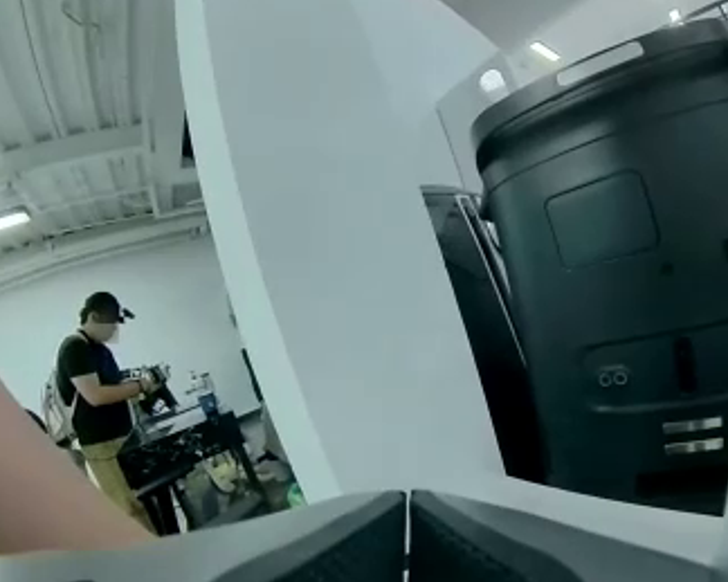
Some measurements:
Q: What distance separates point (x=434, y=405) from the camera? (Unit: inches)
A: 15.4
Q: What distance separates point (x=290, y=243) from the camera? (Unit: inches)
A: 13.6
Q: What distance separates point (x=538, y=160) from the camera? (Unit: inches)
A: 19.6
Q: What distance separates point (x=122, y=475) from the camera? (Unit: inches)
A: 41.1
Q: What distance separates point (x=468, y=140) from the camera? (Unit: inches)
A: 73.3
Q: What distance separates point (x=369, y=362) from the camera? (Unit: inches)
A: 14.2
